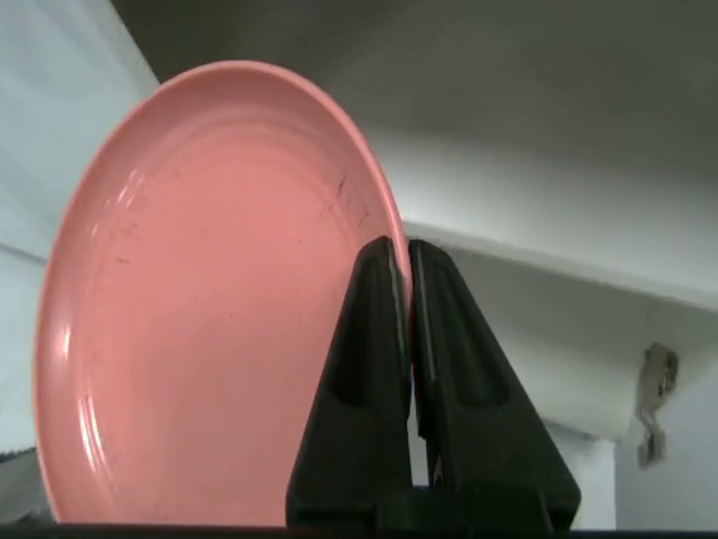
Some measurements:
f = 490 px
Camera distance of the point at (87, 41) (cm)? Answer in JSON.

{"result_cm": 27.2}

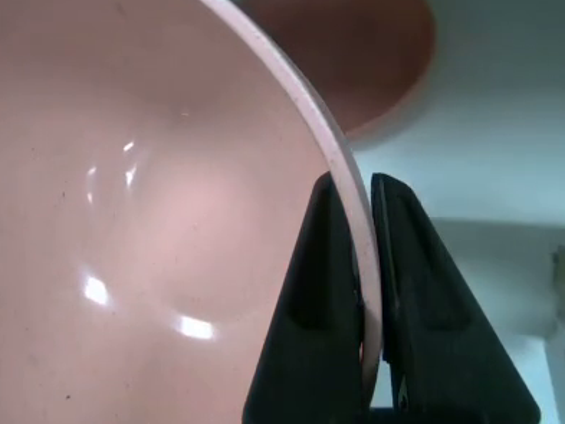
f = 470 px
Camera distance of the point at (89, 321) (cm)? Answer in JSON.

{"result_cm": 17.8}

